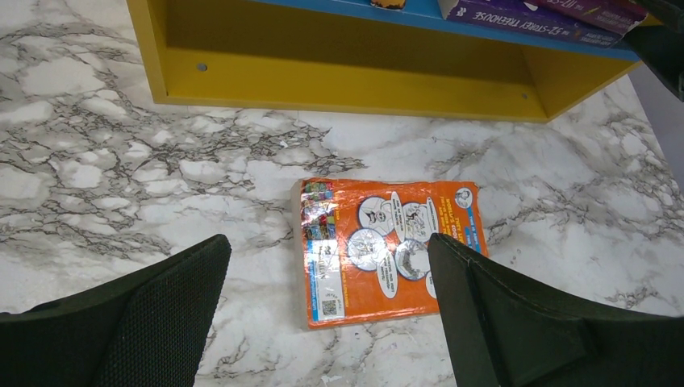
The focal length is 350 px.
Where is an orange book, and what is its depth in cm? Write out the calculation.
Location: (366, 223)
Opposite edges: (382, 183), (400, 316)
Span in pixels = √((400 - 382)² + (316 - 183)²) = 134 px
Actual span ≈ 12.5 cm
Depth = focal length · actual span / span in pixels = 350 · 12.5 / 134 = 32.6 cm
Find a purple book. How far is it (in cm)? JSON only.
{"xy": [488, 16], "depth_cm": 28.7}
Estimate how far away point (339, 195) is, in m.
0.324
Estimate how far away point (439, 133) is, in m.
0.432
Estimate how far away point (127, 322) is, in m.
0.078
